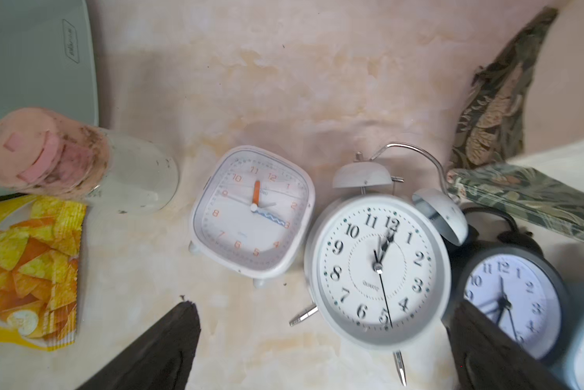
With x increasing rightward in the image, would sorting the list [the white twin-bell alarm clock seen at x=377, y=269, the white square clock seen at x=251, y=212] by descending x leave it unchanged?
Yes
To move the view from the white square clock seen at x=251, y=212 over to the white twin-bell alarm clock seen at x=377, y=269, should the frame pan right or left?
Right
